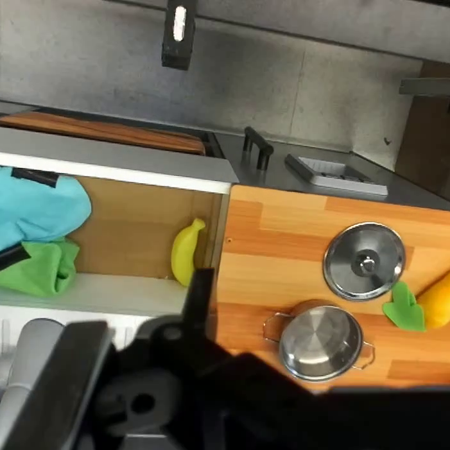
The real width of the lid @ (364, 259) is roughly 96 millimeters.
